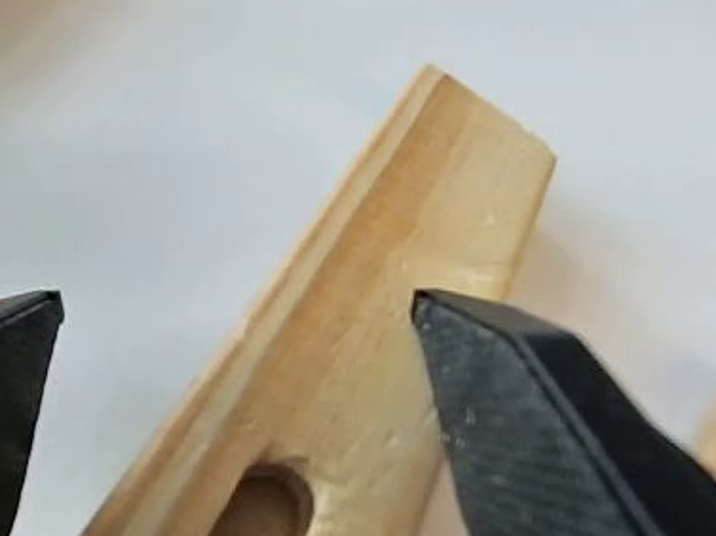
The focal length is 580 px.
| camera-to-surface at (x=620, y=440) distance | 0.06 m. |
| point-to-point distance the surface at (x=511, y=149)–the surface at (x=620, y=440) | 0.09 m. |
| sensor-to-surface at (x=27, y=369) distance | 0.08 m. |
